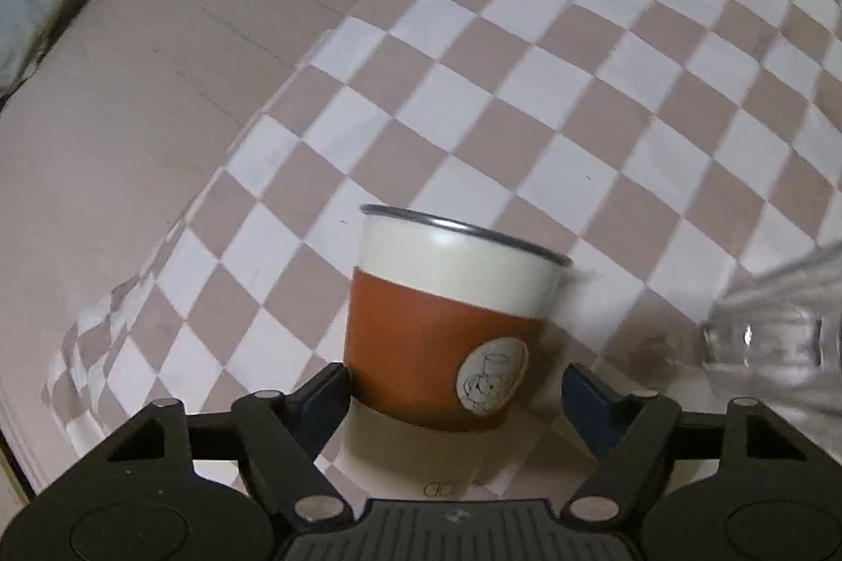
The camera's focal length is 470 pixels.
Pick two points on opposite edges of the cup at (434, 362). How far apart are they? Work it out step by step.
Real size ~ 6.4 cm
Edges: (346, 342), (521, 382)
Size in the image = sqrt((521 - 346)**2 + (382 - 342)**2) = 180 px
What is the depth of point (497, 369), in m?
0.154
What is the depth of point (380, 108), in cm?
24.1
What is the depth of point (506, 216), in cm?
22.3
